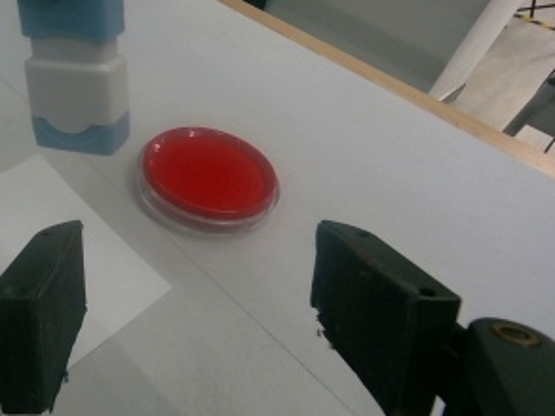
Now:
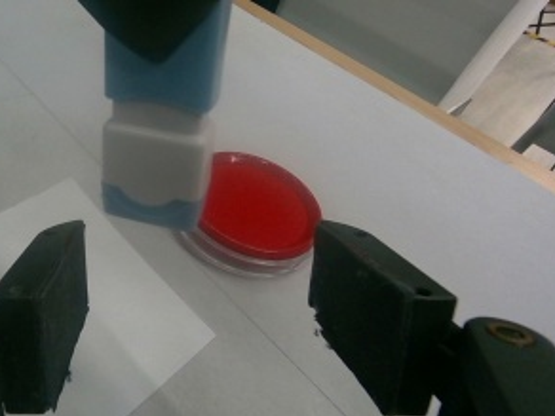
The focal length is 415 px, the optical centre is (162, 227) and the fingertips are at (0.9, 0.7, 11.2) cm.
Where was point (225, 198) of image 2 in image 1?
[185, 168]
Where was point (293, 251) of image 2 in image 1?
[250, 211]
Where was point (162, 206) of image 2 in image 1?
[82, 133]
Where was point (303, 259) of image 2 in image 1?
[259, 218]
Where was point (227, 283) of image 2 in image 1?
[186, 243]
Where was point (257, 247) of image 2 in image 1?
[215, 209]
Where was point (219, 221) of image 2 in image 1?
[179, 189]
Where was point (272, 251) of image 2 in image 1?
[230, 211]
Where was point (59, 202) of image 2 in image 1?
[29, 175]
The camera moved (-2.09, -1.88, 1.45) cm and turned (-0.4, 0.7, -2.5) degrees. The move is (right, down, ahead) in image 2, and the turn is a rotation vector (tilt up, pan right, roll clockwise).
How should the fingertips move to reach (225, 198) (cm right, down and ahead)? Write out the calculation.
In image 1: (185, 168)
Lens distortion: small
Without the rotation = (185, 168) rotated by (0.4, -0.7, 2.5) degrees = (183, 166)
Parallax in x = 183 - 225 = -42 px
Pixels from centre = 183 - 162 = 21 px
Depth = (focal length × move right - pixels from centre × move ahead) / parallax = (415 × (-2.09) - 21 × 1.45) / (-42) = (-867.35 - 30.45) / (-42) = -897.8 / (-42) = 21.4 cm
Right of the camera = (x - centre x) × depth / focal length = (225 - 162) × 21.4 / 415 = 3.2 cm
Down from the camera = (y - centre y) × depth / focal length = (198 - 227) × 21.4 / 415 = -1.5 cm
From the fingertips = (right, down, depth) - fingertips = (3.2, -1.5, 21.4) - (0.9, 0.7, 11.2) = (2.3, -2.2, 10.2) cm
Between the fingers? no
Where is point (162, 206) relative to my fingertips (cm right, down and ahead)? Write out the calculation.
In image 1: (82, 133)
Lens distortion: small
Without the rotation = (82, 133) rotated by (0.4, -0.7, 2.5) degrees = (81, 126)
Parallax in x = 81 - 162 = -81 px
Pixels from centre = 81 - 162 = -81 px
Depth = (focal length × move right - pixels from centre × move ahead) / parallax = (415 × (-2.09) - (-81) × 1.45) / (-81) = (-867.35 - (-117.45)) / (-81) = -749.9 / (-81) = 9.3 cm
Right of the camera = (x - centre x) × depth / focal length = (162 - 162) × 9.3 / 415 = 0.0 cm
Down from the camera = (y - centre y) × depth / focal length = (206 - 227) × 9.3 / 415 = -0.5 cm
From the fingertips = (right, down, depth) - fingertips = (0.0, -0.5, 9.3) - (0.9, 0.7, 11.2) = (-0.9, -1.2, -1.9) cm
Between the fingers? maybe
